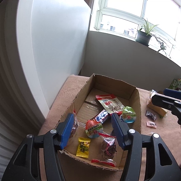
Depth of pixel [123, 100] from the viewer? No need to be exact.
=> 30 centimeters
What is the distance between pixel [86, 162] and the cardboard box @ [138, 105], measured point to point? No need to be exact.
=> 20 centimeters
What's the z-distance of the cardboard box @ [138, 105] from the camera? No need to be exact.
=> 21 centimeters
What is the depth separation between the red-and-green egg pouch @ [93, 128] and pixel [87, 34], the farther of the two? No need to be exact.
=> 44 centimeters
Let me know the depth of pixel [97, 165]. No need to be exact.
=> 12 centimeters
How far does the camera sit from pixel [101, 99]? No need to be exact.
=> 28 centimeters
What's the depth of pixel [129, 142] in this frame? No need to be exact.
=> 6 centimeters
From where this photo was taken, how far away is pixel [119, 28]? No need to be exact.
=> 109 centimeters
